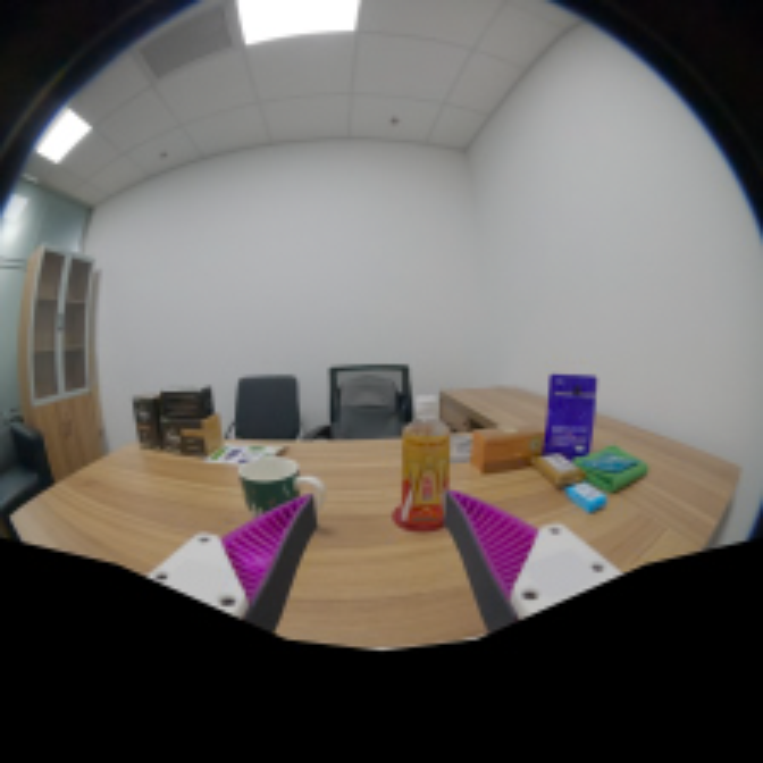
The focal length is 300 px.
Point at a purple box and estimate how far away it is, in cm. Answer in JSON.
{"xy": [570, 413], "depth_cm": 56.3}
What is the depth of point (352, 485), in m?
0.53
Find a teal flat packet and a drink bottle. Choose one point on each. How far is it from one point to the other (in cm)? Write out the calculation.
Teal flat packet: at (611, 471), depth ~ 40.6 cm
Drink bottle: at (424, 475), depth ~ 37.0 cm
Difference across the image ~ 37.2 cm
Depth difference = 40.6 - 37.0 = 3.6 cm
Distance = sqrt(difference across the image**2 + depth difference**2) = sqrt(37.2**2 + 3.6**2) = 37.4 cm
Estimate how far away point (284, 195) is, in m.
1.64
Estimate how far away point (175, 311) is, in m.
1.61
